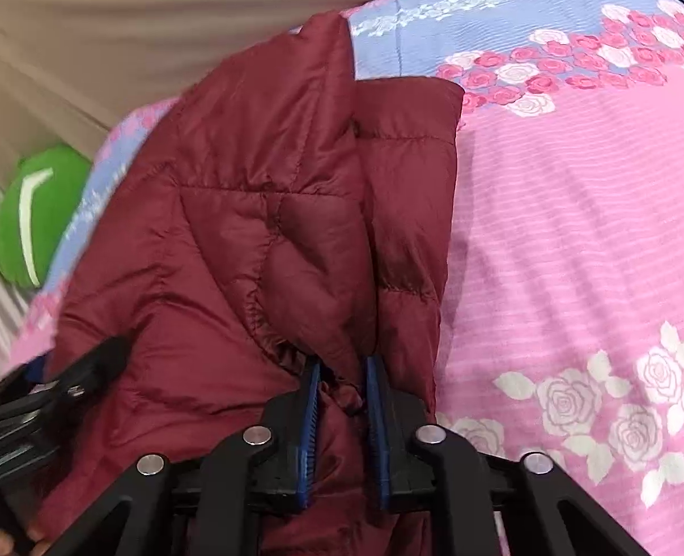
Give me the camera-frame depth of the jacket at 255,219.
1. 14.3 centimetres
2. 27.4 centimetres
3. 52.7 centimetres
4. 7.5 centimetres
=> 1.
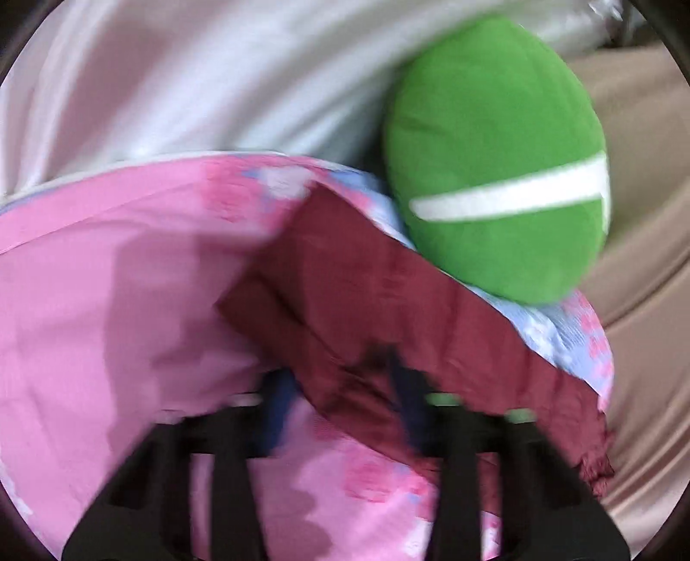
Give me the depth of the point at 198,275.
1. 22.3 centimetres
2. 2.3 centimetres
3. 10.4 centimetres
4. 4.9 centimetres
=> 3.
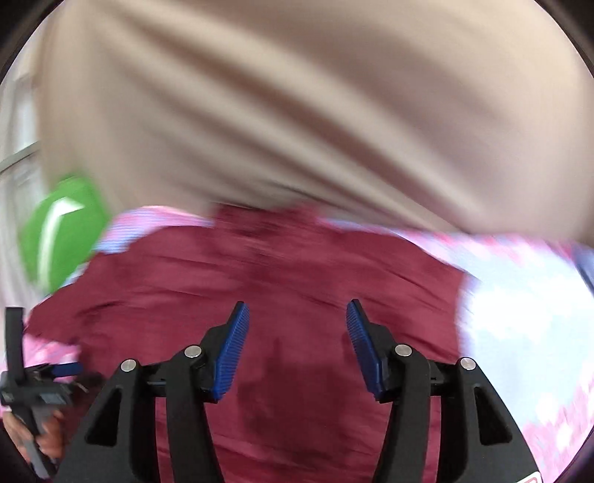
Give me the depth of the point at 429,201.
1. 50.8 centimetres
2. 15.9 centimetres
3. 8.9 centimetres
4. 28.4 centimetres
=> 4.
